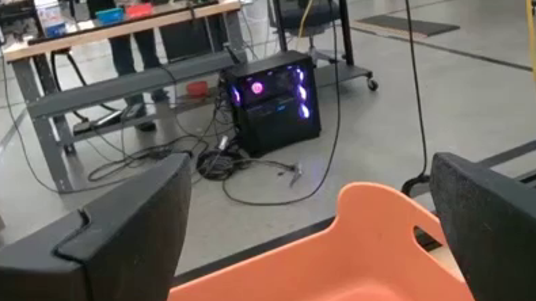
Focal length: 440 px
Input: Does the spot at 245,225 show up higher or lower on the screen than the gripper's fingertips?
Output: In the photo, the spot at 245,225 appears lower than the gripper's fingertips.
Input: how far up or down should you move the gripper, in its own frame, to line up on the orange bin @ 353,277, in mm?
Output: The gripper should go 177 mm down.
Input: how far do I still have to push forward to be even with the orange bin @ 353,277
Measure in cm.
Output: 15.4 cm or so.
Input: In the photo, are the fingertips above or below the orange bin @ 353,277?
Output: In the photo, the fingertips are above the orange bin @ 353,277.
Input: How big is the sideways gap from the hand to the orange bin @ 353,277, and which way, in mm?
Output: Close to 50 mm to the right.
